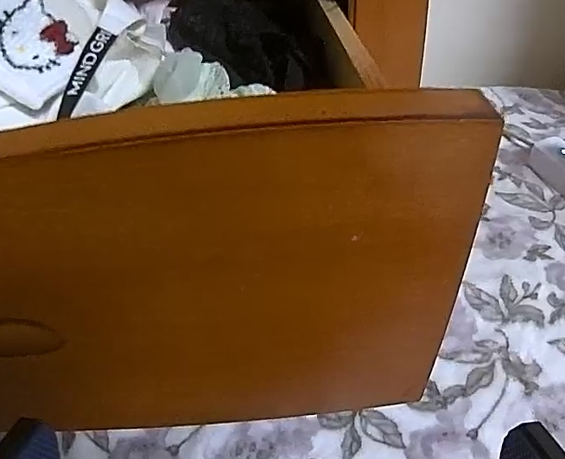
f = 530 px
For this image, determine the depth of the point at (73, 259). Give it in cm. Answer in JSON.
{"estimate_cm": 15.0}

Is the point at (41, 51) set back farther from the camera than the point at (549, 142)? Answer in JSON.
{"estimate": false}

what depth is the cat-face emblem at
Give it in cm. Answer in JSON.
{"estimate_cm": 23.1}

